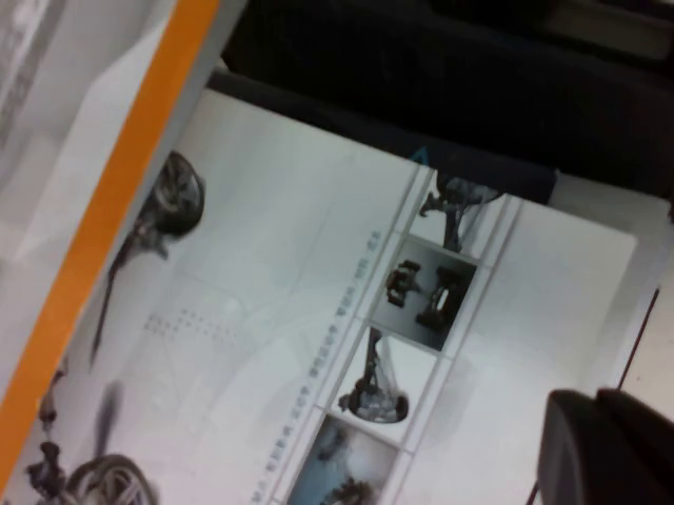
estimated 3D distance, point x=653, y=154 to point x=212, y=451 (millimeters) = 145
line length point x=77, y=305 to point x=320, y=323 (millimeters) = 61
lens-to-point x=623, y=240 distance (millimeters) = 154
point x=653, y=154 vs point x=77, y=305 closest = point x=77, y=305
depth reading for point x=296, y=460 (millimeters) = 166
